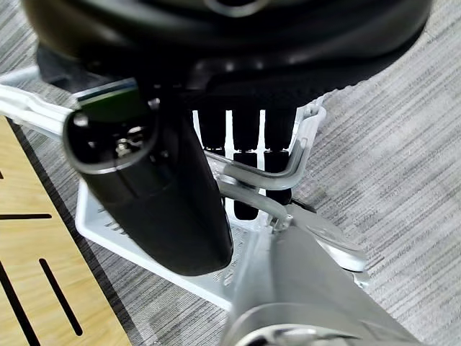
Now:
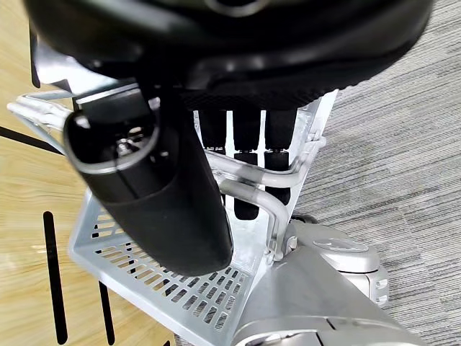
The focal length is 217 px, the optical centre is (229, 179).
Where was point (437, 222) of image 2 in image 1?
[320, 169]
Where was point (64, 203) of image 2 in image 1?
out of view
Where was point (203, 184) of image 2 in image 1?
on the gripper
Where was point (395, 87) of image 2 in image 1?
hidden
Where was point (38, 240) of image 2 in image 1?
out of view
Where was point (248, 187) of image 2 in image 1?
moved
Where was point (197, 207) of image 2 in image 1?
on the gripper
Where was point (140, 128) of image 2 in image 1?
on the gripper
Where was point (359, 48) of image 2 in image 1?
on the gripper
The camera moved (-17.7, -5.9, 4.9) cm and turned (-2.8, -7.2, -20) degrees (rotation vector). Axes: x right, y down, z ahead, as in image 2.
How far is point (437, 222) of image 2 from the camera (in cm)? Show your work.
In image 1: (320, 169)
Lens distortion: small
Corrected for the turn = (320, 169) rotated by (2.8, 7.2, 20) degrees = (353, 196)
Disparity in x = 353 - 437 = -84 px
Pixels from centre = 353 - 229 = 124 px
Depth = (focal length × move right - pixels from centre × move ahead) / disparity = (217 × (-17.7) - 124 × 4.9) / (-84) = (-3840.9 - 607.6) / (-84) = -4448.5 / (-84) = 53.0 cm
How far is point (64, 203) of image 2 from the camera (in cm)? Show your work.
In image 1: out of view, so can't triangulate
Depth ≈ 38.9 cm
